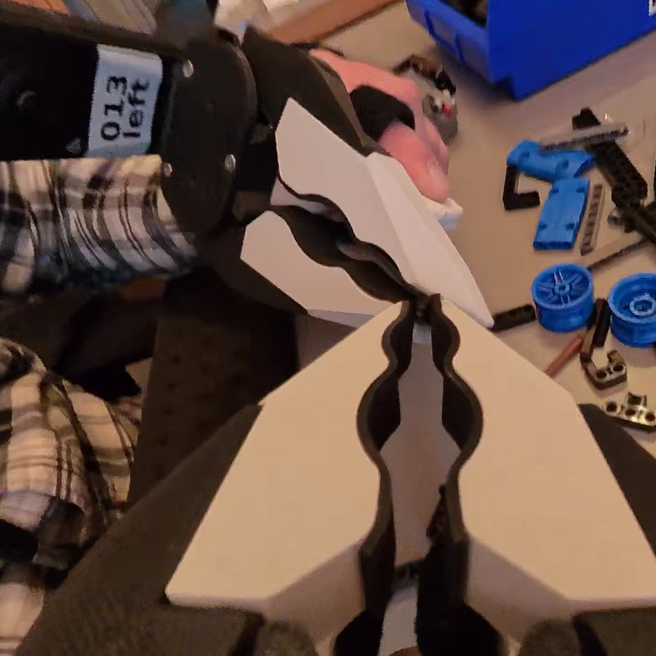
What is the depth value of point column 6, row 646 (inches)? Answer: I'd estimate 9.4in.
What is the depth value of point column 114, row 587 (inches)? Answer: I'd estimate 2.7in.
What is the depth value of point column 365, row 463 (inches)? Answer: I'd estimate 3.2in.
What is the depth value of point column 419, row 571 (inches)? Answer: I'd estimate 8.1in.
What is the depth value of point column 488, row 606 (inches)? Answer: I'd estimate 2.7in.
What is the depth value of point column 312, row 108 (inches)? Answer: I'd estimate 7.0in.
